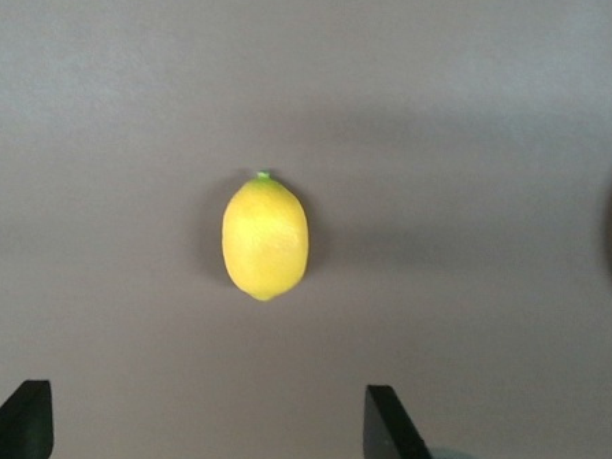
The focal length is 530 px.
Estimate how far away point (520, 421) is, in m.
0.46
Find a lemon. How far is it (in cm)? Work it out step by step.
Position in the image: (266, 237)
Opposite edges: (228, 203), (302, 277)
Apparent span = √((302 - 228)² + (277 - 203)²) = 105 px
Actual span ≈ 7.4 cm
Depth = focal length · actual span / apparent span = 530 · 7.4 / 105 = 37.4 cm
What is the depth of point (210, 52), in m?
0.39
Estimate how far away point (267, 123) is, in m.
0.41
